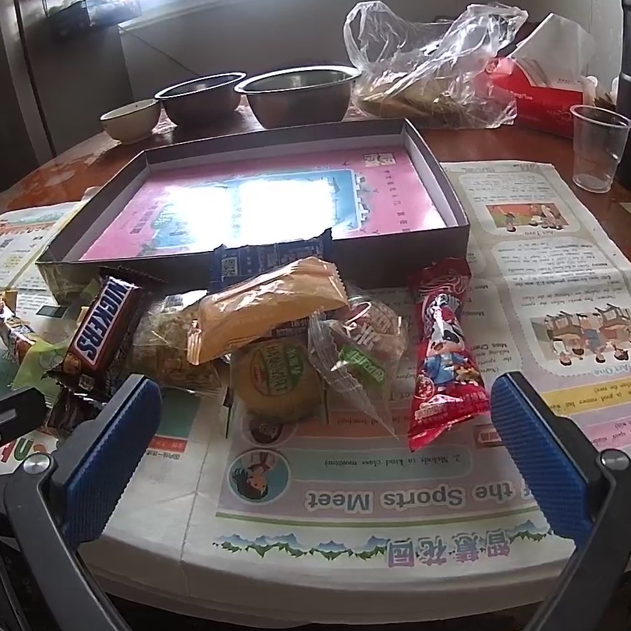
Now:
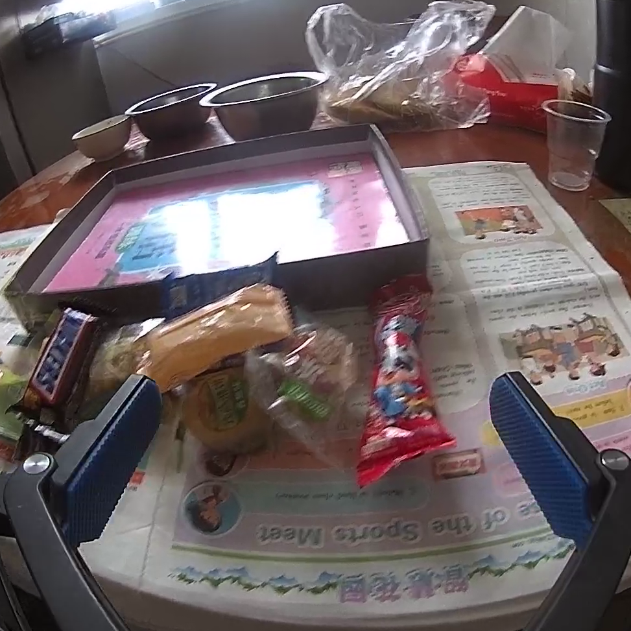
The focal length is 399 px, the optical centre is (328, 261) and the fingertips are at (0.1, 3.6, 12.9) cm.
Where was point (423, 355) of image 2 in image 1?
[465, 333]
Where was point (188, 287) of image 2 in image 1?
[240, 258]
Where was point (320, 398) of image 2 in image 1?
[377, 364]
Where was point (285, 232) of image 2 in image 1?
[324, 216]
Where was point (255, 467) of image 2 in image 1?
[304, 435]
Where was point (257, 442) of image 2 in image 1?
[306, 410]
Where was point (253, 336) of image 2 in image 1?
[314, 304]
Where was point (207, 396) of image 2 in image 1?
[260, 363]
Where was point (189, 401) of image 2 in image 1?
[240, 368]
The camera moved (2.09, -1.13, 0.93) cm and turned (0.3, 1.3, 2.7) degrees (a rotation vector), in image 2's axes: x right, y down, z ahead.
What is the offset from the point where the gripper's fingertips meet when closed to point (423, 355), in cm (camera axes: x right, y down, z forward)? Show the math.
In image 1: (465, 333)
Lens distortion: too large to triangulate
Estimated depth ≈ 20.0 cm
Right of the camera ≈ 5.0 cm
Down from the camera ≈ 4.9 cm
From the fingertips = (right, down, depth) − fingertips = (5.0, 4.9, 20.0) − (0.1, 3.6, 12.9) = (4.9, 1.3, 7.1) cm
Is that point where the fingertips would close? no
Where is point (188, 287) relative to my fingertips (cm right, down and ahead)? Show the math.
In image 1: (240, 258)
Lens distortion: too large to triangulate
Estimated depth ≈ 19.5 cm
Right of the camera ≈ -7.2 cm
Down from the camera ≈ 1.3 cm
From the fingertips = (right, down, depth) − fingertips = (-7.2, 1.3, 19.5) − (0.1, 3.6, 12.9) = (-7.3, -2.3, 6.6) cm
Is that point where the fingertips would close? no
